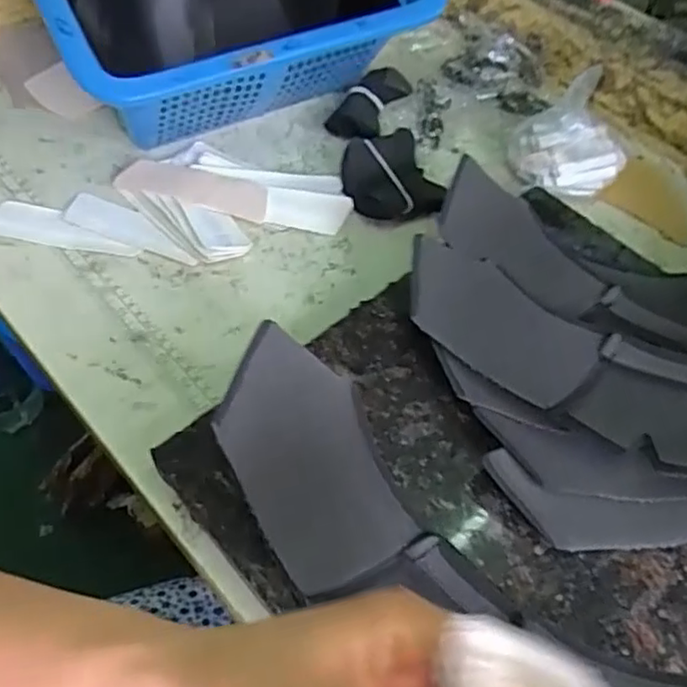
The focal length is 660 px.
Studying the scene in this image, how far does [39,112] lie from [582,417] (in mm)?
509

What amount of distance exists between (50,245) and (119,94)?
0.421 feet

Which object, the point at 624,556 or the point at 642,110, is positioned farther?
the point at 642,110

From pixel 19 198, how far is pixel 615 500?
0.47 meters

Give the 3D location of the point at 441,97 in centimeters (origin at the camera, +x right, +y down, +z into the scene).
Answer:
(8.9, -22.4, 60.1)

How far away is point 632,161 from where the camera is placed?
579 millimetres

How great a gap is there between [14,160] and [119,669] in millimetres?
450

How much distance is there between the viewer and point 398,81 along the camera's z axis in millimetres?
596

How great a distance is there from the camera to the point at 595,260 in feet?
1.56

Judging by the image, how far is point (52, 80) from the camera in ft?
1.89

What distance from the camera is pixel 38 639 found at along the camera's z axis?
246 millimetres

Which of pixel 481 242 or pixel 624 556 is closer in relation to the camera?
pixel 624 556

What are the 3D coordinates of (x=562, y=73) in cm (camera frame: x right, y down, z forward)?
(21.5, -26.5, 65.1)

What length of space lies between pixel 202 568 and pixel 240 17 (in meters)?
0.48

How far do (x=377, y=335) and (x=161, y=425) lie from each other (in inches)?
5.80

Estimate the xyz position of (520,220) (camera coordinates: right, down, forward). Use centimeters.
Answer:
(12.2, -8.4, 45.3)

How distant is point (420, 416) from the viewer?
39.7 centimetres

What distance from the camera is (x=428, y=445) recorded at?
1.267 ft

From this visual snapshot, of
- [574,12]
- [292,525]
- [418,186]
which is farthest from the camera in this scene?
[574,12]

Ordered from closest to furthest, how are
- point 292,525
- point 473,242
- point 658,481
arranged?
1. point 292,525
2. point 658,481
3. point 473,242

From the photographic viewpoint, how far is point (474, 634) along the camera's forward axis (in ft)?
0.66

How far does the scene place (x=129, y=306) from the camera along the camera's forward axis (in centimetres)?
45.7

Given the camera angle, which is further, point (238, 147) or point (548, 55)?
point (548, 55)
